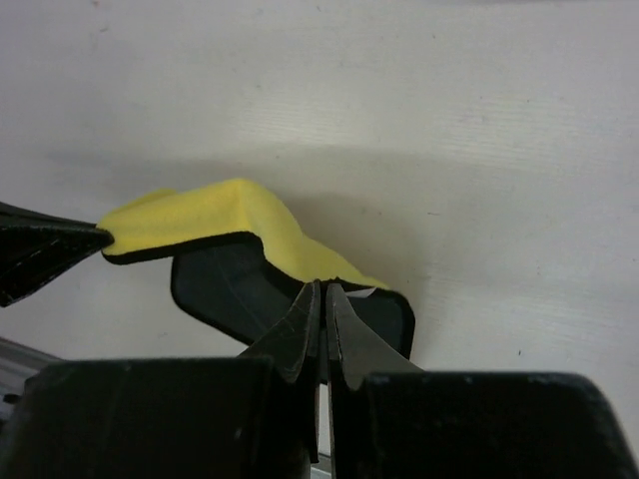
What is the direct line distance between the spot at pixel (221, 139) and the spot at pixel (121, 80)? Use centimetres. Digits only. 14.4
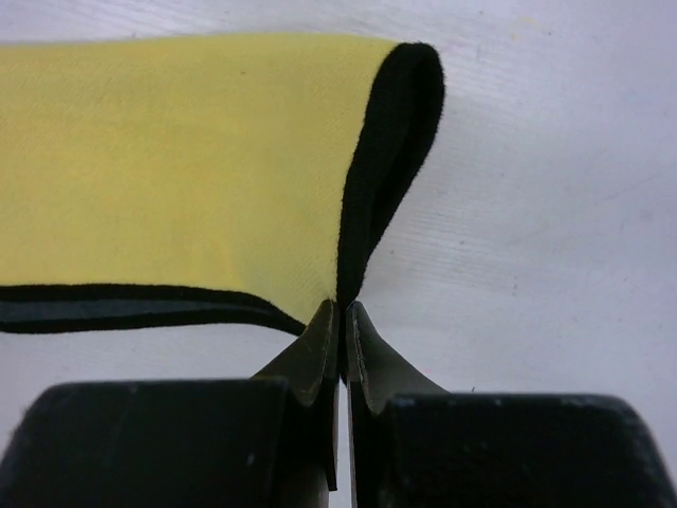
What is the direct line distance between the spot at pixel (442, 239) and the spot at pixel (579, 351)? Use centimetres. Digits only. 12.3
